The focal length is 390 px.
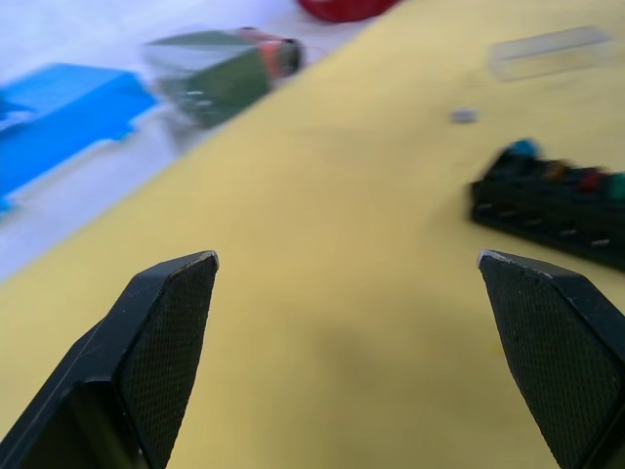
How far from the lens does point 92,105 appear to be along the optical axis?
33.5 cm

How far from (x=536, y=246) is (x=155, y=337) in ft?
0.68

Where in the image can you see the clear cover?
[549, 51]

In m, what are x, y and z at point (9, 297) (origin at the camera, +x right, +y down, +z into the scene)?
(-0.238, 0.048, 0.295)

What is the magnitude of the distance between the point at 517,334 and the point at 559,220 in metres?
0.14

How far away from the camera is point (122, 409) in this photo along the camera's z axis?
0.06 metres

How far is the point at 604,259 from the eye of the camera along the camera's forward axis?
0.19 meters

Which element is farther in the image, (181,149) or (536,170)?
(181,149)

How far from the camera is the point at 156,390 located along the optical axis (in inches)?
2.58

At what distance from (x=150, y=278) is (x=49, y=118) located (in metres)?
0.32

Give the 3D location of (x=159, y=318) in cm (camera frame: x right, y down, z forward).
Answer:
(-2.7, 1.4, 6.6)

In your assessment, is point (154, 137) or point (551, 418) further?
point (154, 137)

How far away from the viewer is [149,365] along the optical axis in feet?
0.21

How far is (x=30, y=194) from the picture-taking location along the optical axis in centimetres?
31.5

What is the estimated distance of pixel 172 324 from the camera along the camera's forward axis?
72 mm

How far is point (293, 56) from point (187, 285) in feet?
1.54

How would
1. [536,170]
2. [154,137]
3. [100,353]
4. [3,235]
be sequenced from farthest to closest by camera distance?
1. [154,137]
2. [3,235]
3. [536,170]
4. [100,353]

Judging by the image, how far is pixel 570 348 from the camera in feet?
0.22
